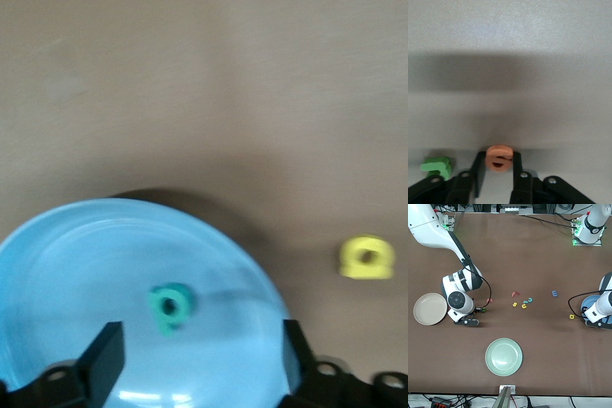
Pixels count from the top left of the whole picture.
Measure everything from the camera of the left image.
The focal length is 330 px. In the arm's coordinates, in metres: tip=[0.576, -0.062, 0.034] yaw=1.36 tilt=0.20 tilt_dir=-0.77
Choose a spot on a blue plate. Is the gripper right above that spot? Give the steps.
Blue plate: at (78, 272)
Where the gripper would land: (213, 295)
Gap right in the image ≈ -0.085 m
Gap up in the image ≈ 0.011 m
Image right, in the arm's axes = (cos(yaw), sin(yaw)) = (cos(1.36), sin(1.36)) = (0.209, 0.978)
Image up, in the arm's axes = (-sin(yaw), cos(yaw)) = (-0.978, 0.209)
Move = gap right * image right + gap up * image up = -0.085 * (0.209, 0.978) + 0.011 * (-0.978, 0.209) = (-0.029, -0.081) m
Goal = tip + move = (0.576, -0.062) + (-0.029, -0.081) = (0.547, -0.143) m
Distance to move = sqrt((-0.029)^2 + (-0.081)^2) = 0.086 m
Lined up (within 0.02 m)? 0.086 >= 0.02, so no
